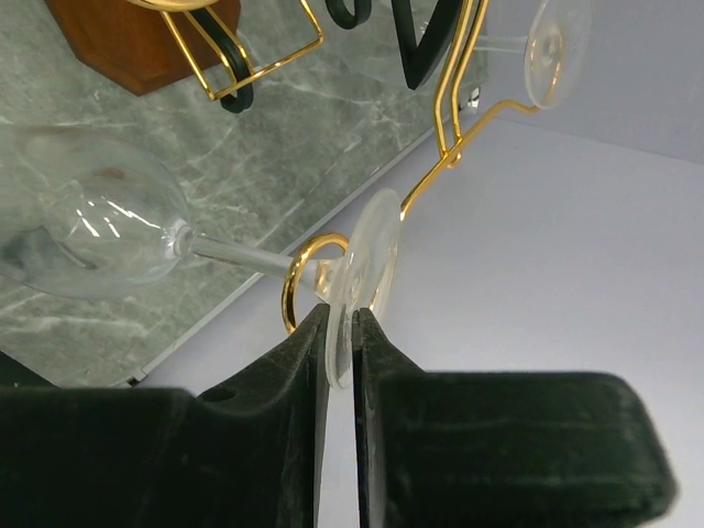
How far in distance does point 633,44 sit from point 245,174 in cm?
48.1

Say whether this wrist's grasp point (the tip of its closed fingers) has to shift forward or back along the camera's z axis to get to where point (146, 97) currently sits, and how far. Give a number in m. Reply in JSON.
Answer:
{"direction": "forward", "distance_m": 0.201}

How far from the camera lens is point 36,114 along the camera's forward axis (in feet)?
1.001

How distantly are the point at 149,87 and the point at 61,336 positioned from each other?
0.751 feet

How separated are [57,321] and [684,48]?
0.699 m

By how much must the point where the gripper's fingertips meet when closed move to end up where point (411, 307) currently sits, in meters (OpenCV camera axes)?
(0.061, 0.035, 0.335)

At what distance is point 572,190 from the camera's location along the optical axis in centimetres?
55.3

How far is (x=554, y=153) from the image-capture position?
0.611 m

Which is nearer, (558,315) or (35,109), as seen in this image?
(35,109)

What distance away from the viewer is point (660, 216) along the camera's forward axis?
1.623 feet

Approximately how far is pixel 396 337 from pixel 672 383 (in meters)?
0.251

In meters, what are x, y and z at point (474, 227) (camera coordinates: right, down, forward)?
(0.144, -0.043, 0.546)

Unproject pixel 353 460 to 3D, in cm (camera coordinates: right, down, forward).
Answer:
(-0.6, 17.5, 37.9)

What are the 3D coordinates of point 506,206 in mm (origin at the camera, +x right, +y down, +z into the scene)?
(190, -71, 560)

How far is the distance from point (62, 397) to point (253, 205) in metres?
0.450

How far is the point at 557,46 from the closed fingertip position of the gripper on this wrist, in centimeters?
21.7

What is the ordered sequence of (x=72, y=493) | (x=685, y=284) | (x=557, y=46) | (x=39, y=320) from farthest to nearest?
(x=685, y=284), (x=39, y=320), (x=557, y=46), (x=72, y=493)

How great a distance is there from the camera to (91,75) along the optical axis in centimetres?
31.9

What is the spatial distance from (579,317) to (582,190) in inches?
7.82

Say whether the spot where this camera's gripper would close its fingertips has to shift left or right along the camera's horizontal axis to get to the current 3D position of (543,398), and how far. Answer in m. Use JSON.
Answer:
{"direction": "right", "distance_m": 0.017}

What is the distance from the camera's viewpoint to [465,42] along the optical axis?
0.592ft

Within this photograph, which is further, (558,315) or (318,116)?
(318,116)

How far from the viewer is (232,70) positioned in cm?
30.3

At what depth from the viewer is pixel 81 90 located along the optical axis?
318mm

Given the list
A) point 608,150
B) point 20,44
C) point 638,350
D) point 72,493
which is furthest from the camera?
point 608,150

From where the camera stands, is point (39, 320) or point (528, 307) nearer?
point (39, 320)

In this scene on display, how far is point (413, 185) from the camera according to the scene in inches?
24.44
